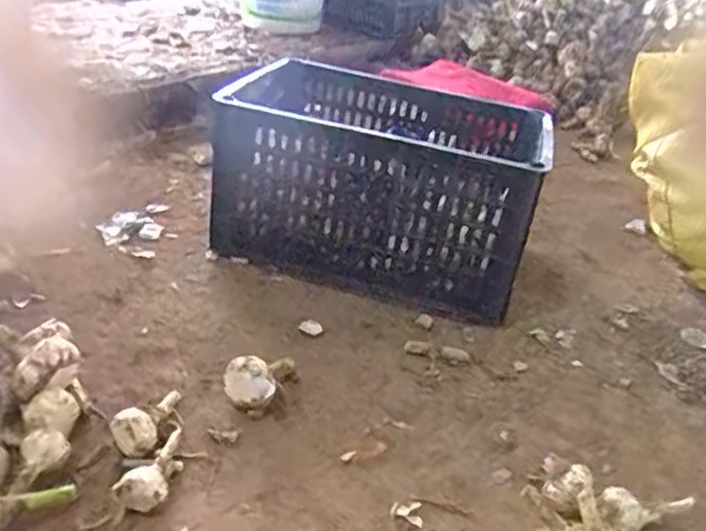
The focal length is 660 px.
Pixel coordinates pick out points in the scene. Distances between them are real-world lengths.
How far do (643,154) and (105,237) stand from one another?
0.957 meters

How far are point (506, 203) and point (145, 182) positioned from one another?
66.9cm

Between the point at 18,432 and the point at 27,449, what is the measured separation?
0.111ft

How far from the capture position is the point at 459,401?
0.788 meters

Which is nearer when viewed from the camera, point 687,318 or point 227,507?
point 227,507

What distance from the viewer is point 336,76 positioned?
3.747 feet

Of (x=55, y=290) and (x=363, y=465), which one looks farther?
(x=55, y=290)

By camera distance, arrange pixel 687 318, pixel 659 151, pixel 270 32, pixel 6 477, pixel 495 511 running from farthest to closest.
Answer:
pixel 270 32 > pixel 659 151 > pixel 687 318 > pixel 495 511 > pixel 6 477

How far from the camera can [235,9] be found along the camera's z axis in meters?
2.150

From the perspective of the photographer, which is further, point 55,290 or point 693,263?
point 693,263

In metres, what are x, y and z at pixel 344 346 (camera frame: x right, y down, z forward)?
(-0.011, 0.106, 0.853)

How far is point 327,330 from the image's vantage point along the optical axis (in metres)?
0.875

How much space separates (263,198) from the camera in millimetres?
948

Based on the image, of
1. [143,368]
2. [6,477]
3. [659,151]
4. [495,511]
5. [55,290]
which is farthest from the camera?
[659,151]

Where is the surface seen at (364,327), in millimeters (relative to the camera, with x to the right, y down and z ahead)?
(16, 85, 893)

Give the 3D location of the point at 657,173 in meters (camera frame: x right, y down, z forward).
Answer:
(0.549, -0.166, 1.184)

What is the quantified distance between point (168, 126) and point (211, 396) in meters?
0.833

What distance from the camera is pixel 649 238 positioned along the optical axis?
4.157 feet

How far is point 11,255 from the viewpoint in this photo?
0.872m

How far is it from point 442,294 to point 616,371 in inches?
9.94

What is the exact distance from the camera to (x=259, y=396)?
0.699 metres

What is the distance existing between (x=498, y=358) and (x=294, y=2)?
4.900ft

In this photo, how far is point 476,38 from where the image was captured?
2182 mm
